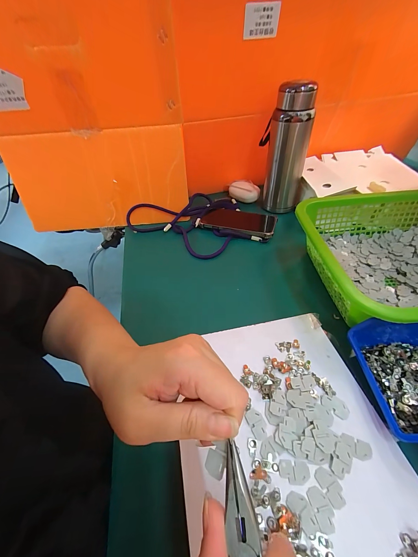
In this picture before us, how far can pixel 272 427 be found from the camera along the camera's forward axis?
23.1 cm

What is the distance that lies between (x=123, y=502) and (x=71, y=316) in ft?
0.59

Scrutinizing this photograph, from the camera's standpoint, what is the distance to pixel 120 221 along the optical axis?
21.33 inches

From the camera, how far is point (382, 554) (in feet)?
0.57

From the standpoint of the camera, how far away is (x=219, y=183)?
2.367 ft

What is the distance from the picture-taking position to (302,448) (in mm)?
215

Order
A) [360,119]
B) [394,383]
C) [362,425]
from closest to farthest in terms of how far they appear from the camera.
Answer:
[362,425]
[394,383]
[360,119]

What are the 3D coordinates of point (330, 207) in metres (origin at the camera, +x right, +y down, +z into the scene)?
(0.221, -0.128, 0.413)

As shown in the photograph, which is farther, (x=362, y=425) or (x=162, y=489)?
(x=362, y=425)

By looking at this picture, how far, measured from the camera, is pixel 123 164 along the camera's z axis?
48.5 cm

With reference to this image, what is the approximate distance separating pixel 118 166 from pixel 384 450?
1.974 ft

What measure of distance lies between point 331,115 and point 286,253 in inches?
14.45

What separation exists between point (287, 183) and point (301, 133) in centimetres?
10.0

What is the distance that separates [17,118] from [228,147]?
1.436ft

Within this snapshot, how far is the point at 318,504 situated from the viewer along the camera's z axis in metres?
0.19

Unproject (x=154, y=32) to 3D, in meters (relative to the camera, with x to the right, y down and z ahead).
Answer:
(-0.086, -0.387, 0.359)

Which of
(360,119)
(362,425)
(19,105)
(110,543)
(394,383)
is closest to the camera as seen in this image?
(110,543)

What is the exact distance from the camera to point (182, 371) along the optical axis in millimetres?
139

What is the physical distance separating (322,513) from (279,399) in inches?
3.48

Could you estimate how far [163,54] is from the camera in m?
0.40

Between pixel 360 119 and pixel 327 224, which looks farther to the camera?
pixel 360 119

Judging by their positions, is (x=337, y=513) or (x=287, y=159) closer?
(x=337, y=513)

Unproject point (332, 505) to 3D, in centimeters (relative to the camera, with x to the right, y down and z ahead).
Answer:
(10.4, 19.1, 19.2)
